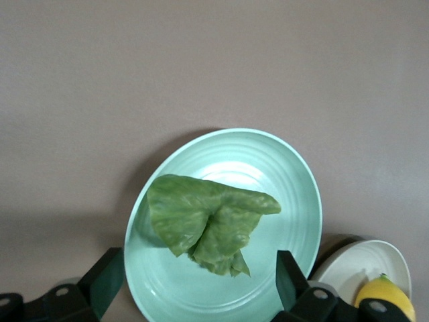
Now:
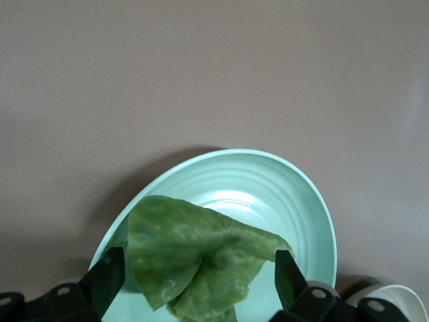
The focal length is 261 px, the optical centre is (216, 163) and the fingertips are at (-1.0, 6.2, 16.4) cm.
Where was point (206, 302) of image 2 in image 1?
[216, 249]
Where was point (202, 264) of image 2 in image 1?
[208, 221]
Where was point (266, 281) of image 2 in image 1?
[264, 231]
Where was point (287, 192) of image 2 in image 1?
[276, 162]
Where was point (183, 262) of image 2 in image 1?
[192, 221]
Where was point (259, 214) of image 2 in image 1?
[254, 179]
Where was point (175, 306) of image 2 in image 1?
[194, 254]
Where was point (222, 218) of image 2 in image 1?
[218, 185]
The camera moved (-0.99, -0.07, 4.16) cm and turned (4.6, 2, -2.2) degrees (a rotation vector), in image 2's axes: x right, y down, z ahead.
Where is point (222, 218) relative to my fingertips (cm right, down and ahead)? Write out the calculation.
In image 1: (218, 185)
Lens distortion: small, but the shift is too small to rely on once the turn is undone
Depth by eye ≈ 15.9 cm
Right of the camera = (x - centre x) × depth / focal length = (222 - 216) × 15.9 / 261 = 0.4 cm
Down from the camera = (y - centre y) × depth / focal length = (218 - 163) × 15.9 / 261 = 3.4 cm
Offset = (right, down, depth) - fingertips = (0.4, 3.4, 15.9) - (-1.0, 6.2, 16.4) = (1.4, -2.8, -0.5) cm
Would the fingertips close on that exact spot? no
